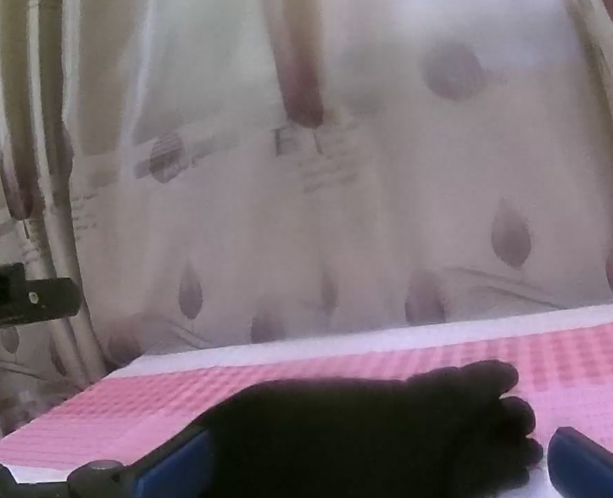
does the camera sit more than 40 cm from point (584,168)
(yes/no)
yes
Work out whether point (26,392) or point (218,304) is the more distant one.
point (26,392)
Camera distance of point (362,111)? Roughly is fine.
69 cm
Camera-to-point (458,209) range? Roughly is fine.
66 cm
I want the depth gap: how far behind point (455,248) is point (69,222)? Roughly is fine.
17 cm
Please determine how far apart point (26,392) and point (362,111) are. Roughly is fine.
91 cm
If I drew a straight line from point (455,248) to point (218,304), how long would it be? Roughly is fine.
38 cm
